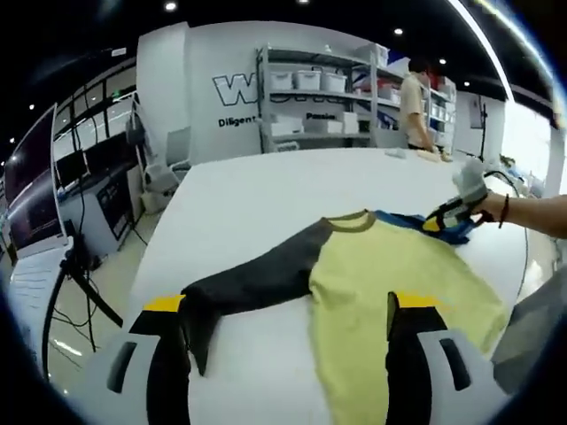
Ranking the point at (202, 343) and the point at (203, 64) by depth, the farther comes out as the point at (203, 64).
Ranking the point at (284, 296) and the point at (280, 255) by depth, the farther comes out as the point at (280, 255).
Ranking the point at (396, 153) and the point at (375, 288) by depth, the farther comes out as the point at (396, 153).
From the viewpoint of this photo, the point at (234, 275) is 9.1 inches away.
